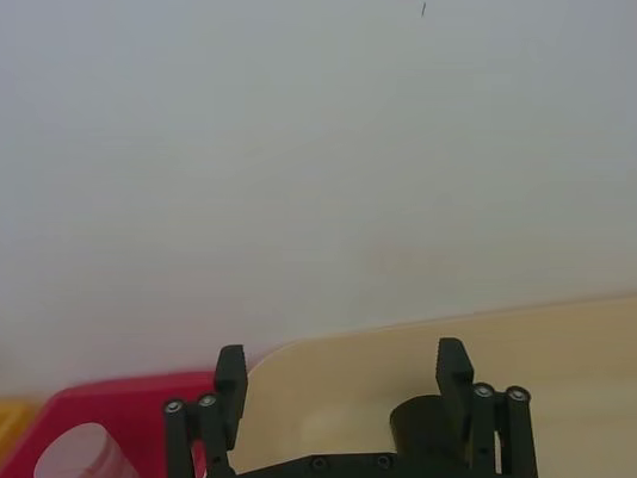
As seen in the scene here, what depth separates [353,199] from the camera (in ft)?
0.977

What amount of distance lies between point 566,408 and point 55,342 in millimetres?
399

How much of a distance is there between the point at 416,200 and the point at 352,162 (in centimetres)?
4.8

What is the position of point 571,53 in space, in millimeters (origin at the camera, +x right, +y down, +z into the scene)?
(133, -98, 247)

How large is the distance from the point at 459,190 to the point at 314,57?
117 millimetres

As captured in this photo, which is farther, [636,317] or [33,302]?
[33,302]

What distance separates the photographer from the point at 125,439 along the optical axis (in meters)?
0.397

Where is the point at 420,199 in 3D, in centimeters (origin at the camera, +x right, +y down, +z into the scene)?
(6.4, -2.4, 29.4)

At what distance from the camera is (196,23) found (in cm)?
25.5

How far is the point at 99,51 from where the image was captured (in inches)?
10.49

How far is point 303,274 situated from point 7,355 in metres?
0.272

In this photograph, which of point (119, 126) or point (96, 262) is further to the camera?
point (96, 262)

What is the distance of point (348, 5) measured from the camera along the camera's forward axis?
246 millimetres

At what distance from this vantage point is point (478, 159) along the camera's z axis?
27.9 cm

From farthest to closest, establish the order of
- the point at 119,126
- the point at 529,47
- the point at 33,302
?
1. the point at 33,302
2. the point at 119,126
3. the point at 529,47

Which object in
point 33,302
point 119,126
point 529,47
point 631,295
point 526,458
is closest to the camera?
point 526,458

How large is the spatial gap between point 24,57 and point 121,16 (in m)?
0.066

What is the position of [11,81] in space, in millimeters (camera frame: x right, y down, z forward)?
(-181, -93, 279)

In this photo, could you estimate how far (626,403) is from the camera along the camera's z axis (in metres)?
0.319

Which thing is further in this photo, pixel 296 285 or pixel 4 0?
pixel 296 285

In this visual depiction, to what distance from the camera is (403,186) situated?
11.46 inches

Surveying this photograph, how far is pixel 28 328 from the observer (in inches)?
14.80

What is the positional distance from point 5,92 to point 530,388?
15.75 inches
